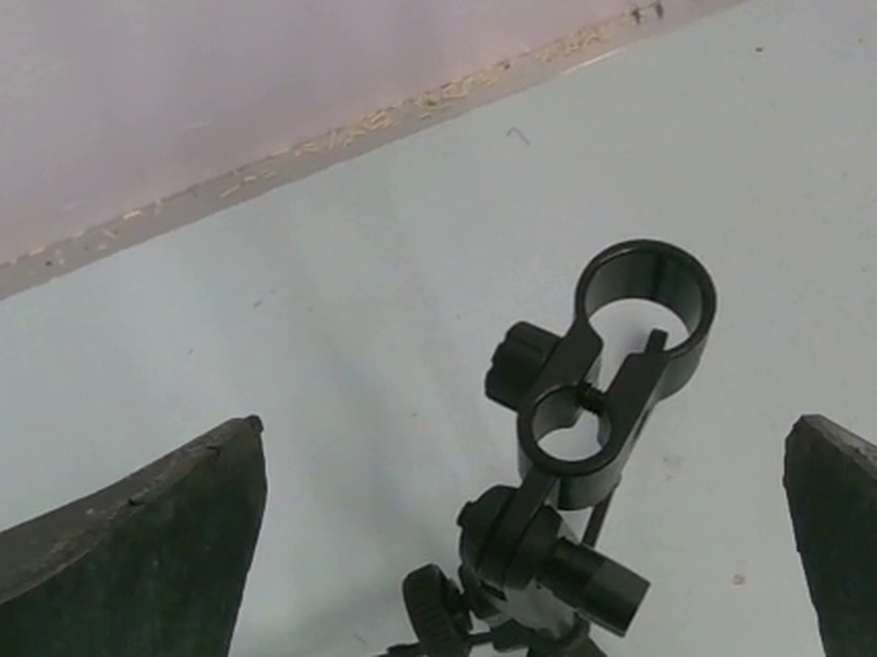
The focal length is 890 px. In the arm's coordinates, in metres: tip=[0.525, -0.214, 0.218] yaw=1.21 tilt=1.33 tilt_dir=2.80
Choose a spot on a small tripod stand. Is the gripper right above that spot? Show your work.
Small tripod stand: pixel (536, 583)
Spot straight below the gripper: (530, 463)
Offset right in the image ~ 0.000 m
Offset up in the image ~ -0.019 m
Image right, in the arm's axes = (cos(yaw), sin(yaw)) = (cos(1.21), sin(1.21)) = (0.353, 0.936)
Image up, in the arm's axes = (-sin(yaw), cos(yaw)) = (-0.936, 0.353)
Move = offset right * image right + offset up * image up = 0.000 * (0.353, 0.936) + (-0.019) * (-0.936, 0.353) = (0.018, -0.007) m
Goal = tip + move = (0.525, -0.214) + (0.018, -0.007) = (0.543, -0.221) m
Length of the move = sqrt(0.018**2 + (-0.007)**2) = 0.019 m
Lined up (within 0.02 m)? 0.019 < 0.02, so yes
